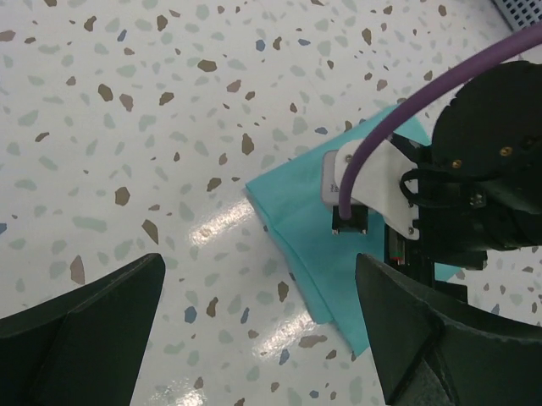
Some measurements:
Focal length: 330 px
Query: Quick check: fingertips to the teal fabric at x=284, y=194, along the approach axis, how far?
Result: approx. 17.2 cm
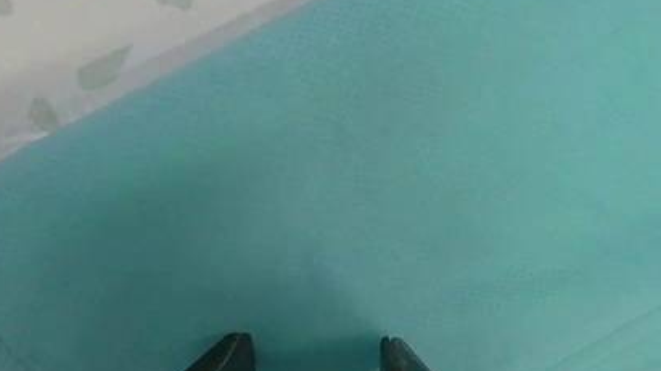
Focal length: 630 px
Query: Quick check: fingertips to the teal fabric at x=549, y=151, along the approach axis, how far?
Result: approx. 4.2 cm
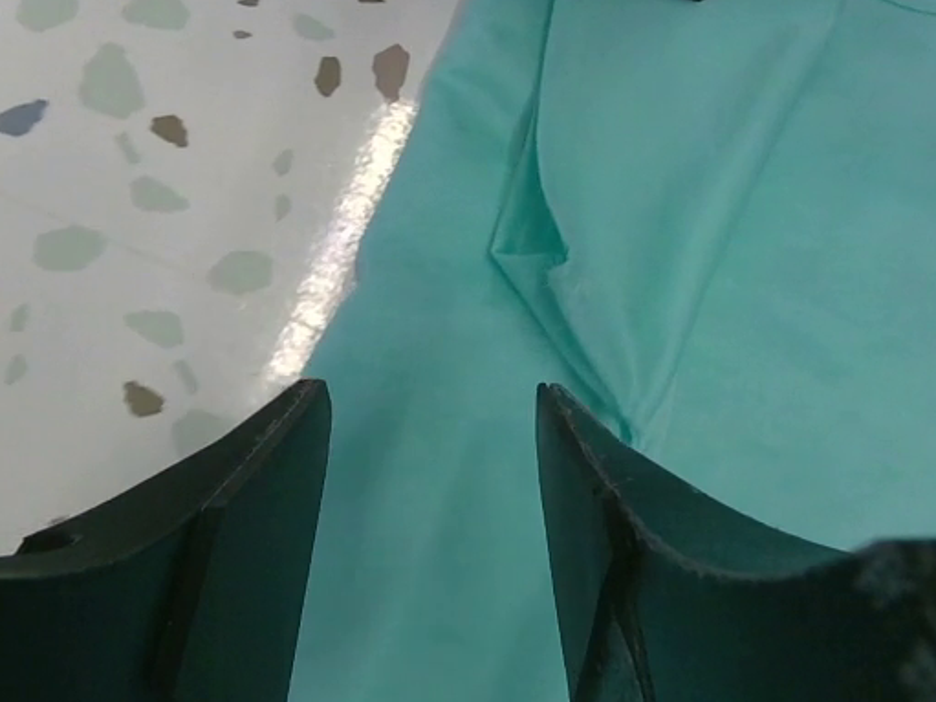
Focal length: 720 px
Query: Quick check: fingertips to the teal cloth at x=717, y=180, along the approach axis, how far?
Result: approx. 11.0 cm
